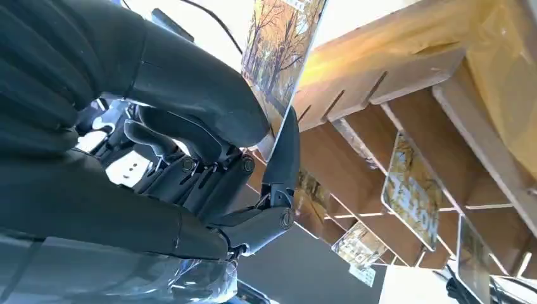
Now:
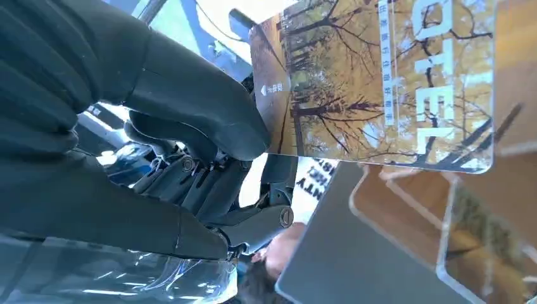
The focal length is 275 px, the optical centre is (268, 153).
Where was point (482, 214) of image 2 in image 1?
[302, 171]
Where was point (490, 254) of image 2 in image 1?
[304, 194]
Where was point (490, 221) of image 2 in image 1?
[307, 176]
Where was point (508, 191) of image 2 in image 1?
[319, 158]
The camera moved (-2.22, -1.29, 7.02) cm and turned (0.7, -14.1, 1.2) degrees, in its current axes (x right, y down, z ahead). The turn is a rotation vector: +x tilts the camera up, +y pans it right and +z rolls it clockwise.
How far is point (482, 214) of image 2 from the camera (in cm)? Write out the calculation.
Match in image 1: (302, 171)
Lens distortion: small
With the camera's turn undone = (302, 171) rotated by (-0.7, 14.1, -1.2) degrees = (375, 174)
Shift in x = 375 - 482 = -107 px
Pixels from centre = 375 - 268 = 107 px
Depth = (focal length · move right - pixels from centre · move ahead) / shift = (275 · (-2.22) - 107 · 7.02) / (-107) = (-610.5 - 751.14) / (-107) = -1361.64 / (-107) = 12.7 cm
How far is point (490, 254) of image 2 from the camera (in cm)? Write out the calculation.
Match in image 1: (304, 194)
Lens distortion: small
With the camera's turn undone = (304, 194) rotated by (-0.7, 14.1, -1.2) degrees = (378, 199)
Shift in x = 378 - 490 = -112 px
Pixels from centre = 378 - 268 = 110 px
Depth = (focal length · move right - pixels from centre · move ahead) / shift = (275 · (-2.22) - 110 · 7.02) / (-112) = (-610.5 - 772.2) / (-112) = -1382.7 / (-112) = 12.3 cm
